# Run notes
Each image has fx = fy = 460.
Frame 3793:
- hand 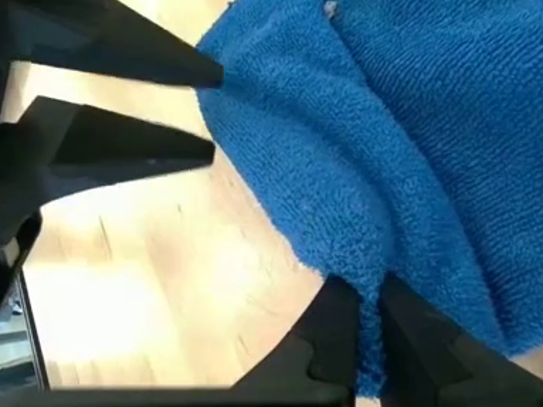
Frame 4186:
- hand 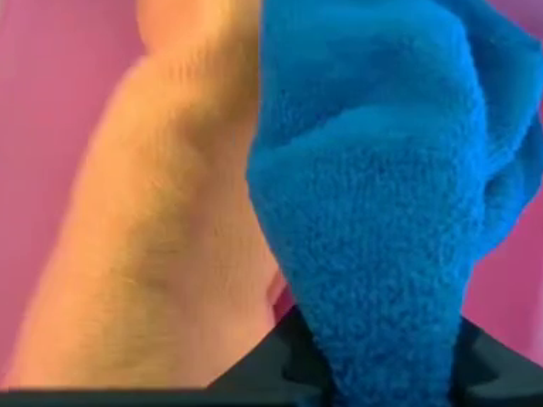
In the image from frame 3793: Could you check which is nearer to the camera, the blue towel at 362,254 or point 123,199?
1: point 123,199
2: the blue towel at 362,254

2: the blue towel at 362,254

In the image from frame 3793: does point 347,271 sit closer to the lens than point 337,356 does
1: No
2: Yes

1: No

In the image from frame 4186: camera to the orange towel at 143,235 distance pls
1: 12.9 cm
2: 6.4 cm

1: 12.9 cm

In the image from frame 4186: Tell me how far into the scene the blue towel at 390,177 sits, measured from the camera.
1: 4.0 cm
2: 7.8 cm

2: 7.8 cm

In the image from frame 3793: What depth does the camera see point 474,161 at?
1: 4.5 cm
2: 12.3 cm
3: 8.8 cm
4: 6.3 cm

2: 12.3 cm

